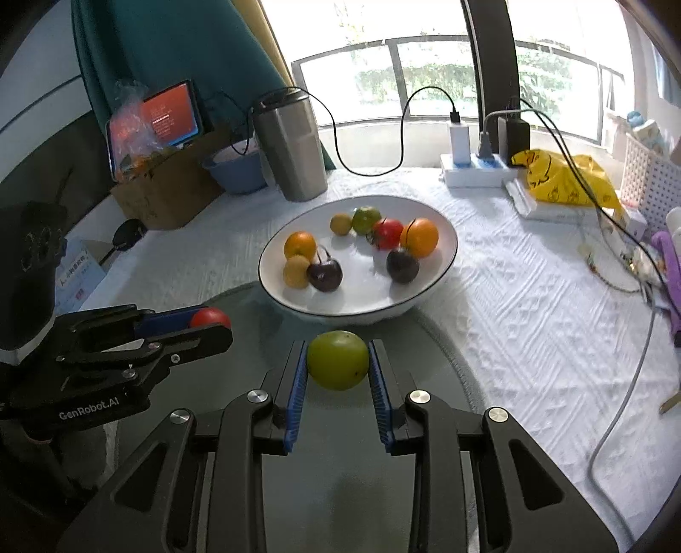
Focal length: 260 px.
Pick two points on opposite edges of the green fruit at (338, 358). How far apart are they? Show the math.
Physical span: about 2.8 cm
Edges: (338, 330), (338, 391)
Apparent span = 391 - 330 = 61 px
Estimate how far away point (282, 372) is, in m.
0.093
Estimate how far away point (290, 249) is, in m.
0.240
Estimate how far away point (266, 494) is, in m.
0.116
